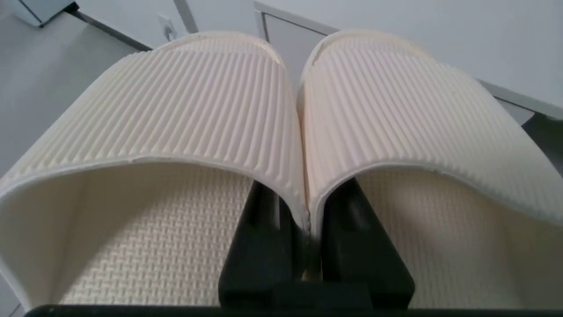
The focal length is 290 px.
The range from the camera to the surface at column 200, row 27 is 72.5 centimetres.
